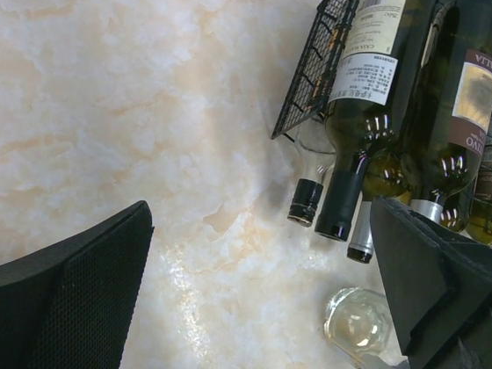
Is the wine bottle located at <381, 54> beyond where the jaws end up after a 9.3 cm advance along their pointing direction? Return a boolean. True
The gripper must shift which way to line up with the wine bottle located at <381, 54>, left or right? Right
